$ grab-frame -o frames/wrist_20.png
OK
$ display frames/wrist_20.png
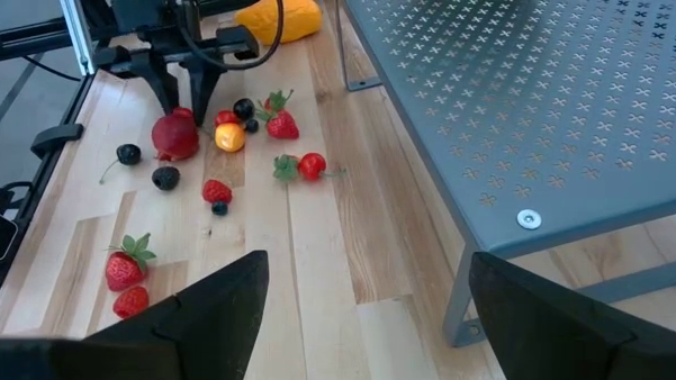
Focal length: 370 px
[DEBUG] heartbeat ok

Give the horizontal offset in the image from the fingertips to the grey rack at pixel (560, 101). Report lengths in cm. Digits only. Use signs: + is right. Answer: 10.6
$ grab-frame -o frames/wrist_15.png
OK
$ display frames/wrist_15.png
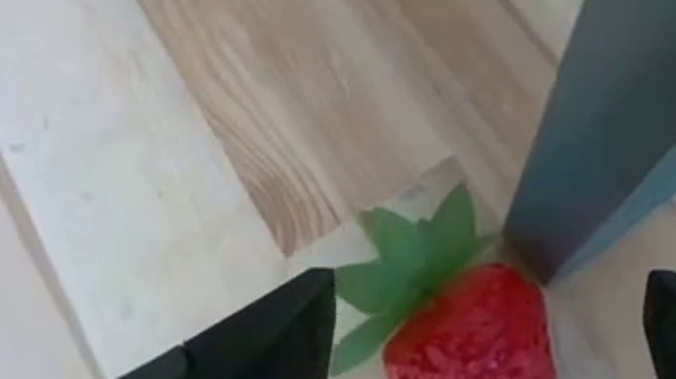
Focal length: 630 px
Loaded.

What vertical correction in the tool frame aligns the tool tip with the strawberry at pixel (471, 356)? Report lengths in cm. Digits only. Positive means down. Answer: 1.1
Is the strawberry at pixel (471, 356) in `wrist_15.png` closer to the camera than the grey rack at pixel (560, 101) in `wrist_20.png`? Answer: Yes
